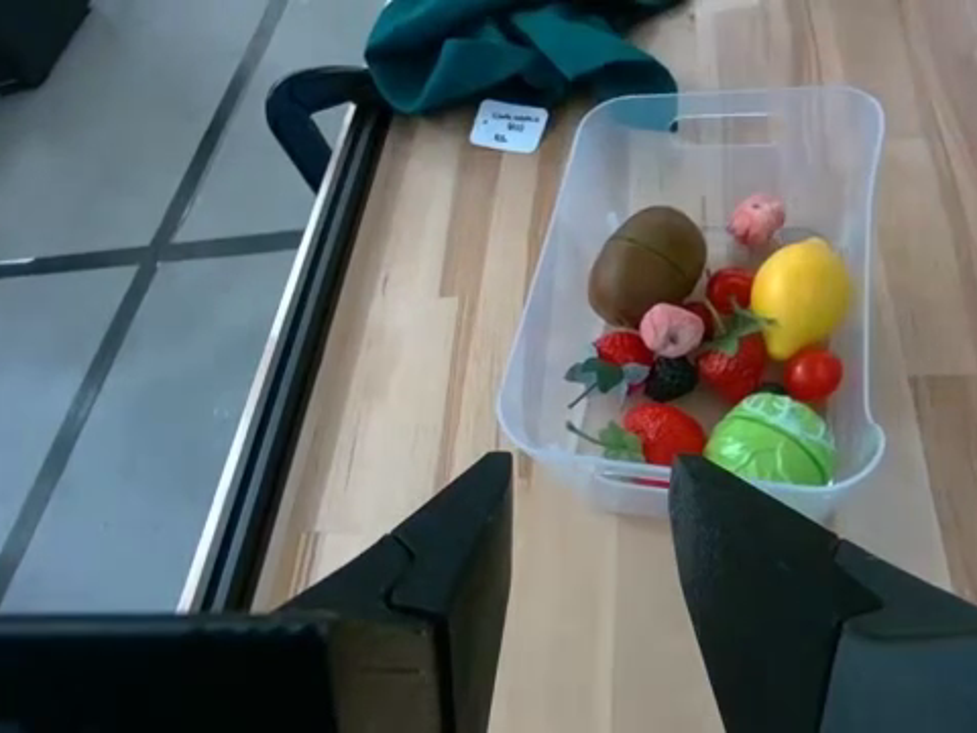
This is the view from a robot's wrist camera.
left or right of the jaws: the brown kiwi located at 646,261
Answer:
Right, no doubt.
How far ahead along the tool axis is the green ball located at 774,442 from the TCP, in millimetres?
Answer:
123 millimetres.
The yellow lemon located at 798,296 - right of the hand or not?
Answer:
Yes.
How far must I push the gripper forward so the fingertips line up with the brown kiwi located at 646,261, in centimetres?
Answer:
About 21.6 centimetres.
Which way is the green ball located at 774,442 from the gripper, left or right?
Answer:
From what I can see, right.
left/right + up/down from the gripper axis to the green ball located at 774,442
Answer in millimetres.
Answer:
It's 74 millimetres right and 51 millimetres down.
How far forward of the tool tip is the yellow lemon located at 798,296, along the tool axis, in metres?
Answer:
Still 0.186 metres.
